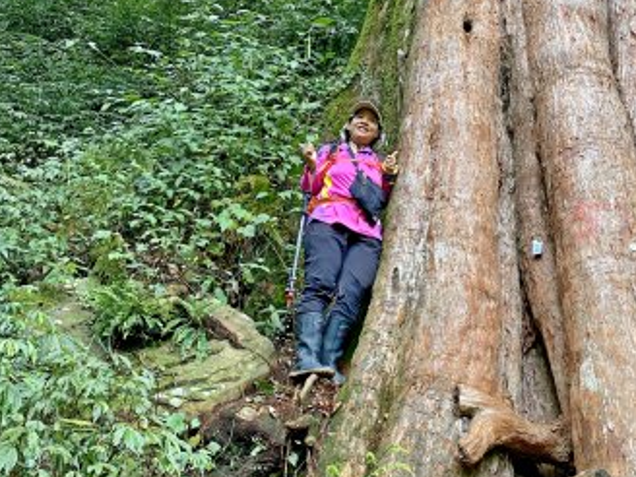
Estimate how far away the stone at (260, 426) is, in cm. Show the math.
Opposite edges: (234, 419), (287, 433)
Real span ≈ 24.4 cm
Apparent span = √((287 - 234)² + (433 - 419)²) = 55 px
Focal length ≈ 840 px
Distance from the camera = focal length × real span / apparent span = 840 × 24.4 / 55 = 372.7 cm
